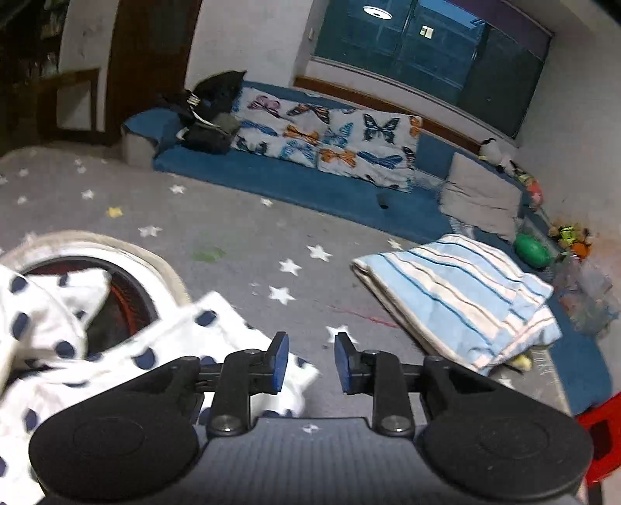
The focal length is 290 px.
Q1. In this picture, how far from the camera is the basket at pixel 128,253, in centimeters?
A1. The depth is 26.8cm.

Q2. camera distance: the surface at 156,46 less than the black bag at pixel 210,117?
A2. no

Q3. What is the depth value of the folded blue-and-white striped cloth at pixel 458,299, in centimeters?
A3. Somewhere near 27.9cm.

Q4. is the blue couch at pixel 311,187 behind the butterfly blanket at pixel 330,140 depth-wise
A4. no

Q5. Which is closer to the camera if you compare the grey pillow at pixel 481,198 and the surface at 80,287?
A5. The surface at 80,287 is the nearer one.

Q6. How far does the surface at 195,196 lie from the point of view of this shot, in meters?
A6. The depth is 0.384m.

